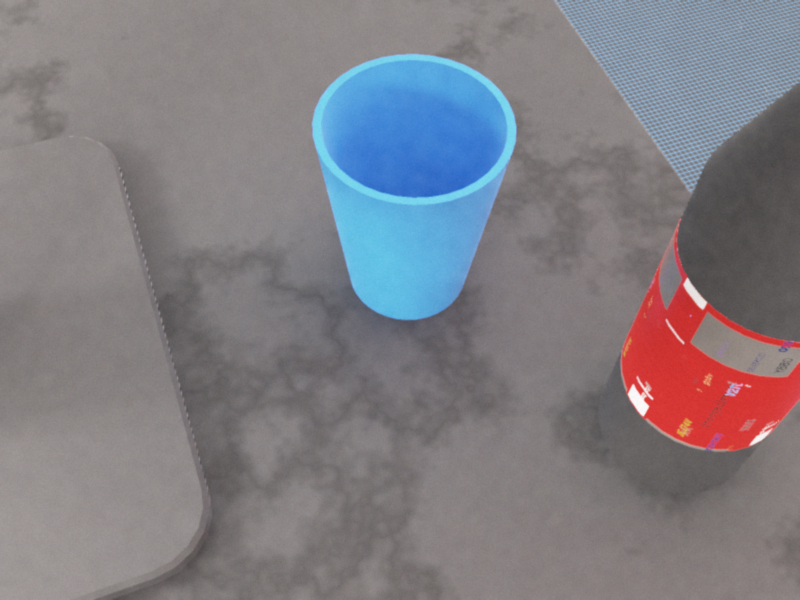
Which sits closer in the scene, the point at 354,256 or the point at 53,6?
the point at 354,256

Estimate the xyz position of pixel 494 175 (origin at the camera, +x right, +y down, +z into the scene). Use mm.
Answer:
(33, -43, 314)

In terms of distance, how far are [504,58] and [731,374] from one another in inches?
10.08

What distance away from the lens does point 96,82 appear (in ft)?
1.517

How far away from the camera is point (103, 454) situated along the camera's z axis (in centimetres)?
34.3

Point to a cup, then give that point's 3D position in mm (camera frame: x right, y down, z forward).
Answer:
(412,154), at (5, -61, 380)

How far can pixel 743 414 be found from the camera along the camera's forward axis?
292mm

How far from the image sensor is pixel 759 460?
35.8cm

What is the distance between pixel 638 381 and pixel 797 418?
0.096 metres

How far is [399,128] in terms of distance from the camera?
36.9cm

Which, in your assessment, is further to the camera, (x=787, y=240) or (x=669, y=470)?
(x=669, y=470)

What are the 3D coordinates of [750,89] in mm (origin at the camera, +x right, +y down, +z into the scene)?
(570, -342, 1485)

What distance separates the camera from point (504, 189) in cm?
43.0

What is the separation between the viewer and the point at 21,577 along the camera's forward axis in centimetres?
31.8

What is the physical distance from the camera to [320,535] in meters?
0.338

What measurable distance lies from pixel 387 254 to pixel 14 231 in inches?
6.84

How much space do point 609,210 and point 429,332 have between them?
108 mm

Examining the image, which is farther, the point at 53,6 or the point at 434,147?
the point at 53,6
